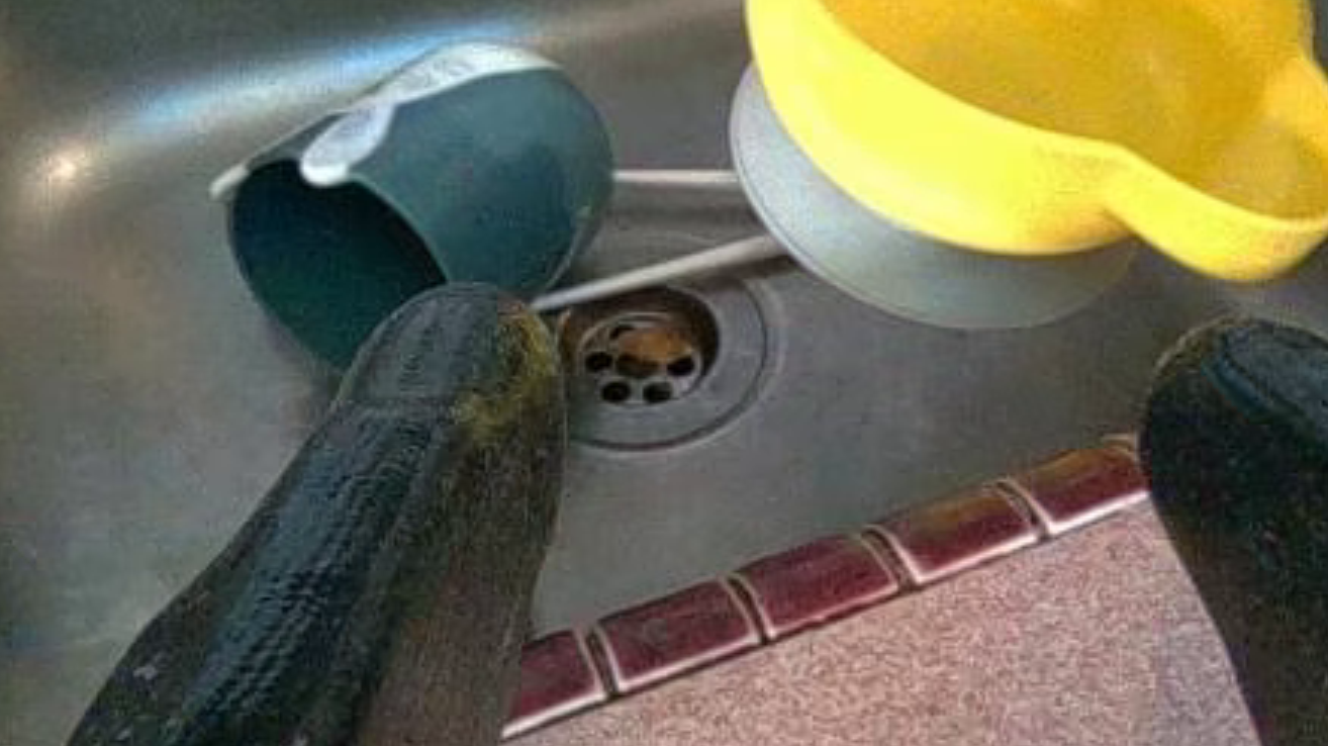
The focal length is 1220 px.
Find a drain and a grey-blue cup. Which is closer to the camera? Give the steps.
Drain: pixel (665, 362), depth: about 39.8 cm
Grey-blue cup: pixel (471, 165), depth: about 33.4 cm
Depths: 33.4 < 39.8
Closer: grey-blue cup
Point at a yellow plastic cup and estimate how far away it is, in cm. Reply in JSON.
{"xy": [1023, 74], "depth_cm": 26.9}
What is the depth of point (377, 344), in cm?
9.2
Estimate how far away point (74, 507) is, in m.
0.33
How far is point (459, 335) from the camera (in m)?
0.09
